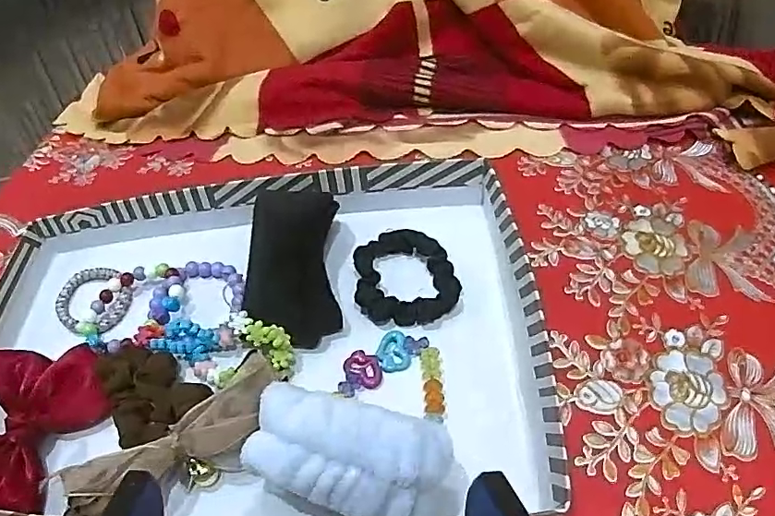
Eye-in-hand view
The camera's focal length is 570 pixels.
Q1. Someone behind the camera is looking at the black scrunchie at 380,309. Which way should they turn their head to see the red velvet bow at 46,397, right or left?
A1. Left

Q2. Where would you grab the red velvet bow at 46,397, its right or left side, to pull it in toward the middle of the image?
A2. Right

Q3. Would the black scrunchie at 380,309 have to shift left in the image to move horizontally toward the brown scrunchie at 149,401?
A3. Yes

